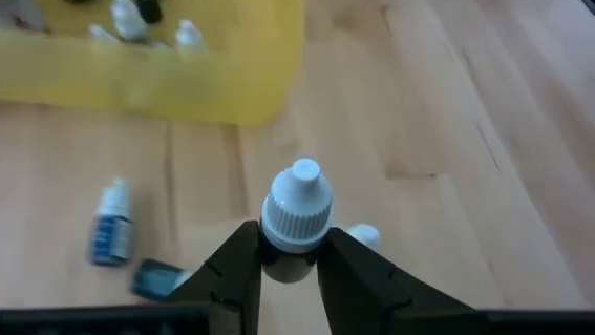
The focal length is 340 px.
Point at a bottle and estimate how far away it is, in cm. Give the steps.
Location: (113, 224)
Endpoints: (108, 265), (119, 178)
Size in the image = √((119 − 108)² + (265 − 178)²) = 88 px
True size ≈ 4.8 cm
Distance from the camera = focal length × true size ÷ size in the image = 340 × 4.8 ÷ 88 = 18.5 cm
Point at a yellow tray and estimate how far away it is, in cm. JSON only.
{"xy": [218, 85], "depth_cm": 18.7}
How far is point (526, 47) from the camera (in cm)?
27.0
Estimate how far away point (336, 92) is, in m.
0.242
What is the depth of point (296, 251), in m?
0.081
